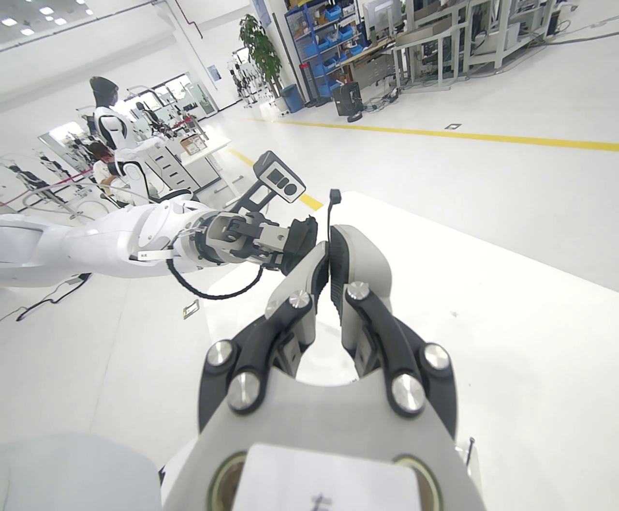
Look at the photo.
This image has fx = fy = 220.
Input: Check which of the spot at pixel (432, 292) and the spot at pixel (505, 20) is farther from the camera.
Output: the spot at pixel (505, 20)
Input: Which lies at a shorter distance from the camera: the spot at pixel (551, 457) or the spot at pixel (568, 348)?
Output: the spot at pixel (551, 457)
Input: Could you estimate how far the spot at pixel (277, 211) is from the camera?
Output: 7.1 ft
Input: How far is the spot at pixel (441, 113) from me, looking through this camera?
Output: 8.3 ft
